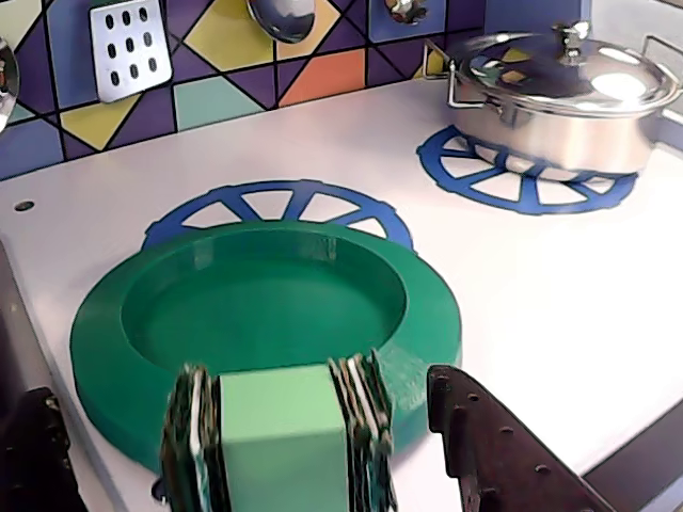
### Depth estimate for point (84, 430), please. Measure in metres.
0.192 m, roughly.

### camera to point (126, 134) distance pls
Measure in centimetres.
About 36.7 cm.

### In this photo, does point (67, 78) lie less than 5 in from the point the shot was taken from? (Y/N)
N

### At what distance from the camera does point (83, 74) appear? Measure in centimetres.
Around 33.6 cm.

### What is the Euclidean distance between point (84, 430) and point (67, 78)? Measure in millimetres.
That's roughly 206 mm.

